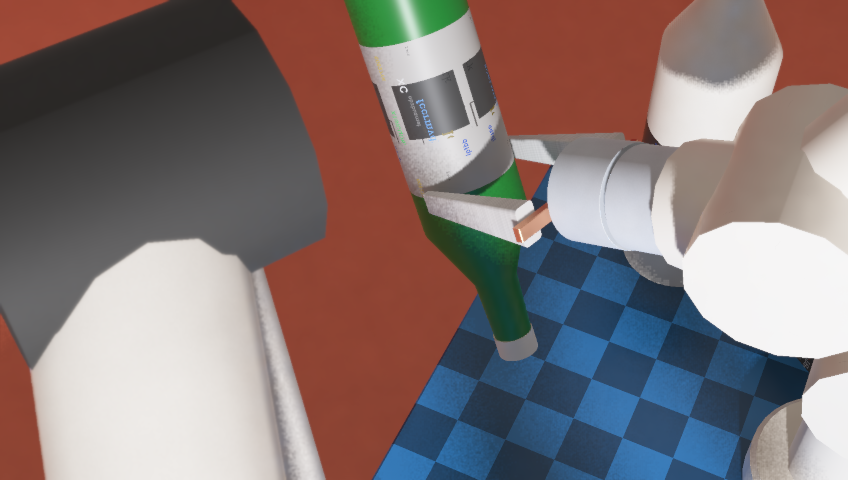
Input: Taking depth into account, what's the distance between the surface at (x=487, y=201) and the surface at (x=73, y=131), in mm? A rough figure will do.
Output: About 456 millimeters.
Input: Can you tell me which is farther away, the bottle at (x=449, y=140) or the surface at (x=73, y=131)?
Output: The bottle at (x=449, y=140).
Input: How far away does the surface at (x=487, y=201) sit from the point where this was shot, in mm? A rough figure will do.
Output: About 729 millimeters.
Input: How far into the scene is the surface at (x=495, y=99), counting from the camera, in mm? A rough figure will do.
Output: About 782 millimeters.
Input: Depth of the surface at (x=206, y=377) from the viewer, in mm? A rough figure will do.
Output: About 298 millimeters.
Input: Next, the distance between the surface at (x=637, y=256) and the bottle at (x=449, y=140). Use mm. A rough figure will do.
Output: About 310 millimeters.
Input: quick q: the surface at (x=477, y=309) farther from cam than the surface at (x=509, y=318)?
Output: Yes.
